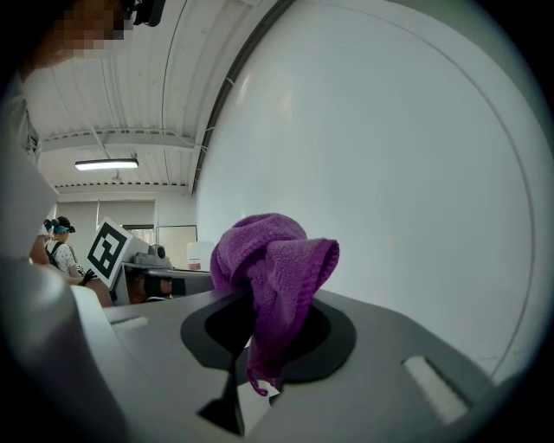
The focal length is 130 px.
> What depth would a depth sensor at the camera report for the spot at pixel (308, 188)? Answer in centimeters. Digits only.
32.3
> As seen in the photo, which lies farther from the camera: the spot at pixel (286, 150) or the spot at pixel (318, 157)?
spot at pixel (286, 150)
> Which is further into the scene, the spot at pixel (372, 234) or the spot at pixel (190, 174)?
spot at pixel (190, 174)
